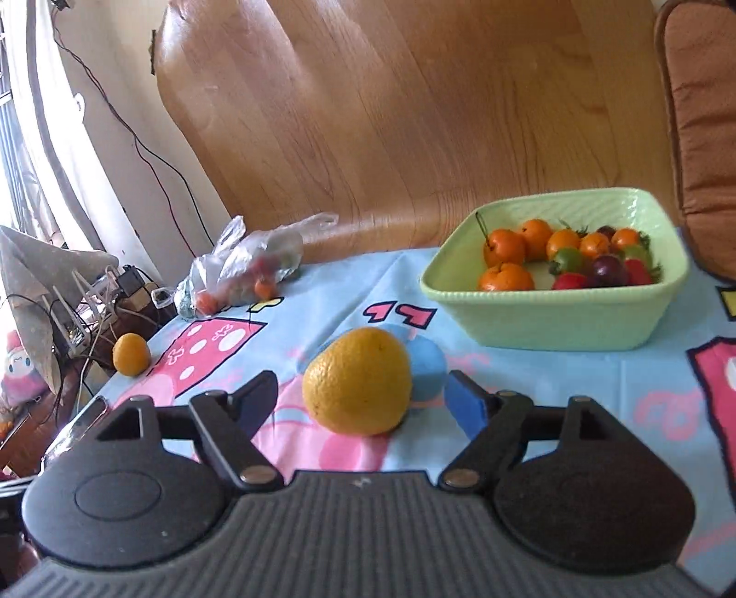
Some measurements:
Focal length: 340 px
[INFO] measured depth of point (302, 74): 38.5cm
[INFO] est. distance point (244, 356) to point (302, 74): 36.3cm
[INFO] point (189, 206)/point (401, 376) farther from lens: Point (189, 206)
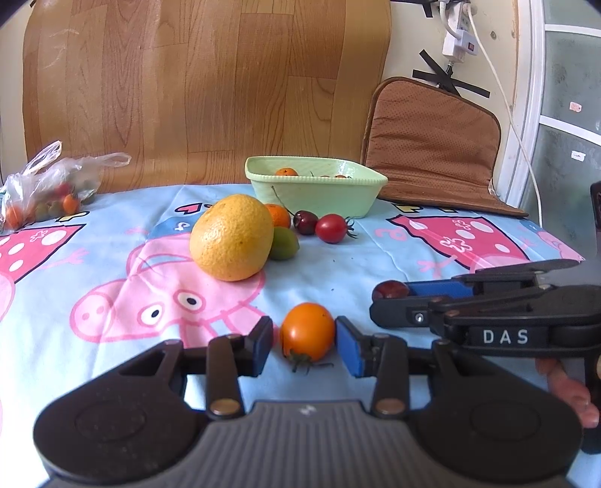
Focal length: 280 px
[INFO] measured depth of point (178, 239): 25.9cm
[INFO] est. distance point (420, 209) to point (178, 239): 34.5cm
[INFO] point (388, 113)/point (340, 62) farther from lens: Point (388, 113)
